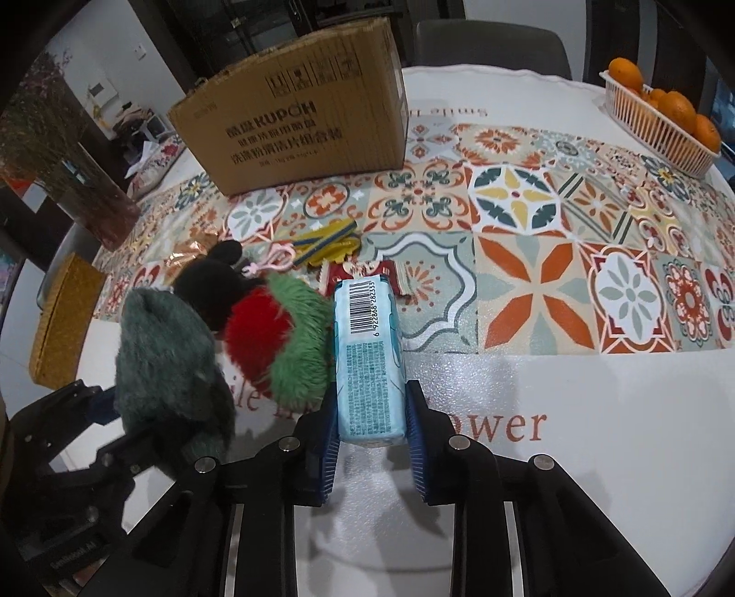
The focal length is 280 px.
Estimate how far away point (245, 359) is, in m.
0.151
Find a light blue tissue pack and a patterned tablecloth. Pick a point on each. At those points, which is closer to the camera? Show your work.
Light blue tissue pack: at (367, 349), depth ≈ 11.1 cm
Patterned tablecloth: at (551, 238), depth ≈ 19.3 cm
Compare the depths: 11.1 < 19.3
Closer: light blue tissue pack
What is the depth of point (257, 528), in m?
0.046
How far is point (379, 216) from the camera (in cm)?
24.1
